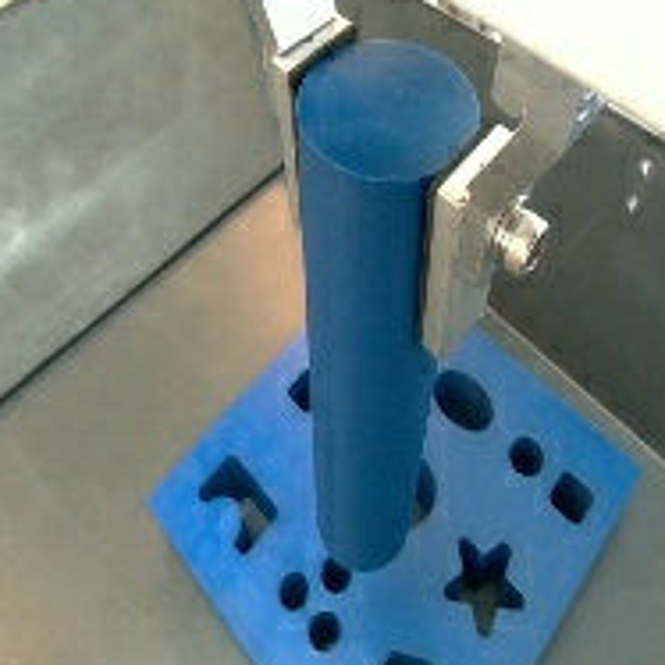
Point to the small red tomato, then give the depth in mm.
No small red tomato in view, so I can't say.
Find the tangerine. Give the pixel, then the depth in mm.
I can't see the tangerine here.
